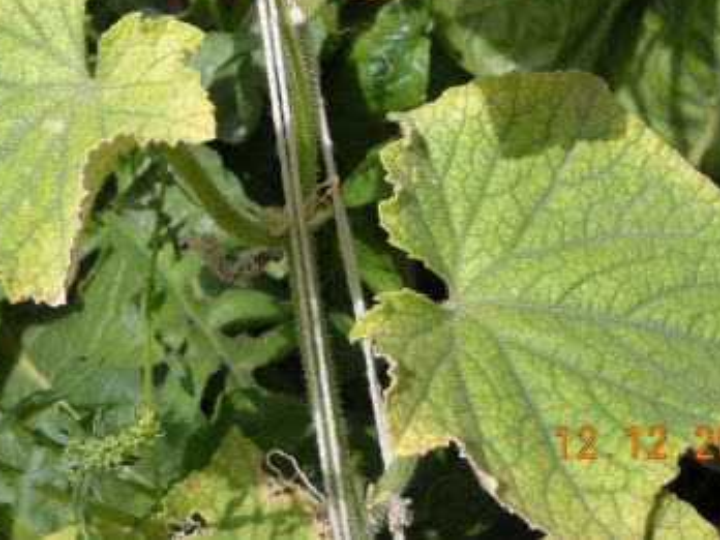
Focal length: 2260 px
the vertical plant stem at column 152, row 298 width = 0.4 centimeters.
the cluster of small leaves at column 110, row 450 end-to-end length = 3.4 centimeters.
